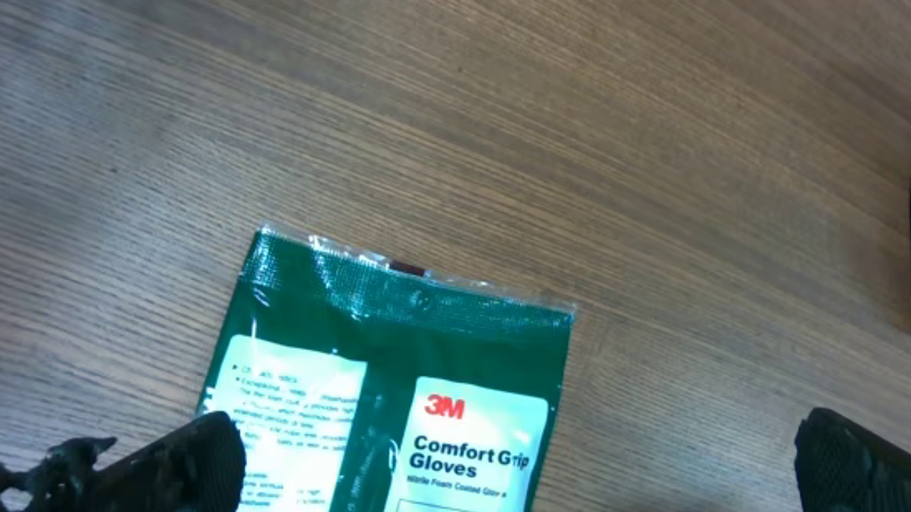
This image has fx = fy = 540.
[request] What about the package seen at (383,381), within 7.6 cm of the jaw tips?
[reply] No.
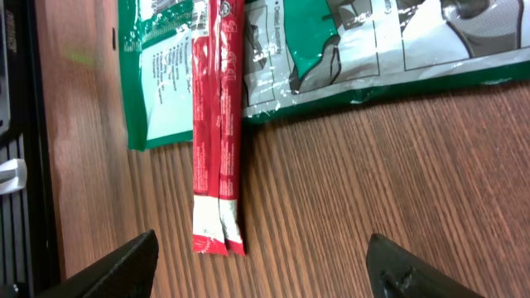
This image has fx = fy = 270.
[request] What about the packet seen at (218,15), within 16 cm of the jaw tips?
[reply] Yes.
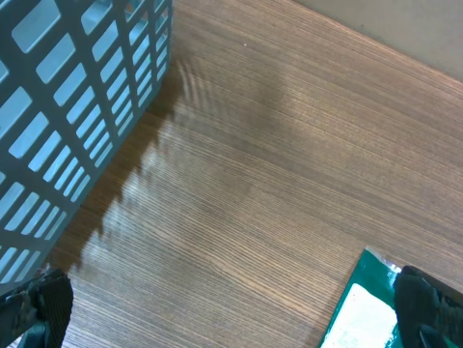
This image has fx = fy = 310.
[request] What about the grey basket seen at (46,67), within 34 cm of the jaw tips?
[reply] Yes.
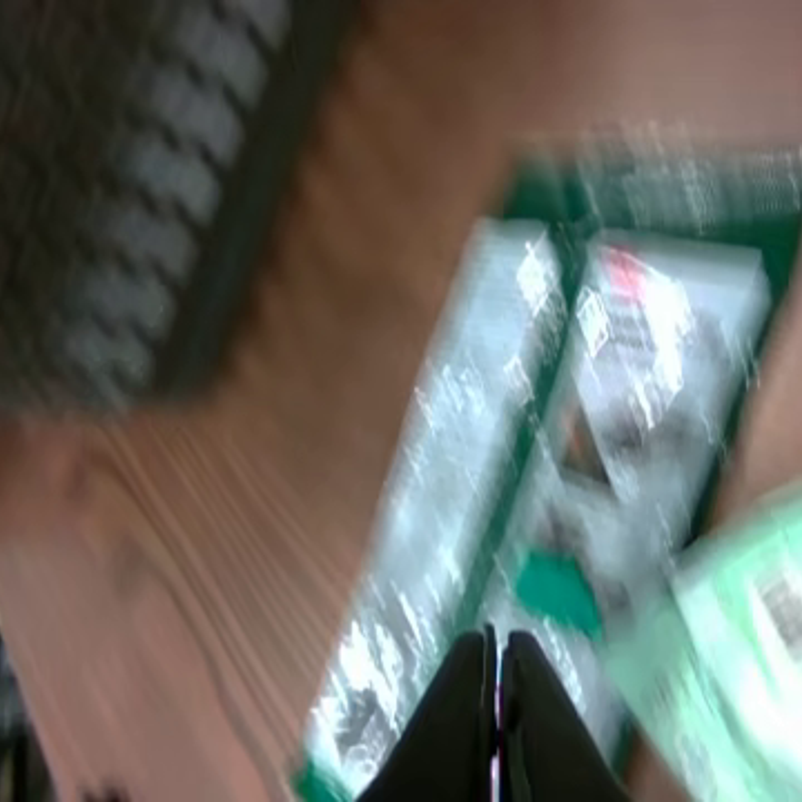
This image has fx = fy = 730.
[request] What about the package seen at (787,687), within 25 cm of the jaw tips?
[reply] Yes.
